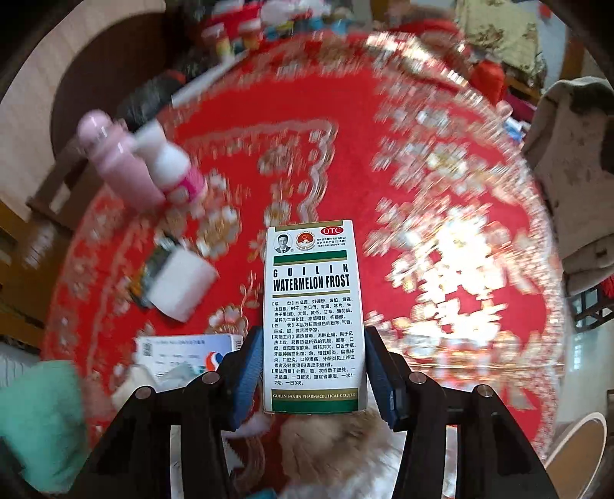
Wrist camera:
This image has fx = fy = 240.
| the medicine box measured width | 4.9 centimeters. |
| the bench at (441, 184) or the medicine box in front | The medicine box. |
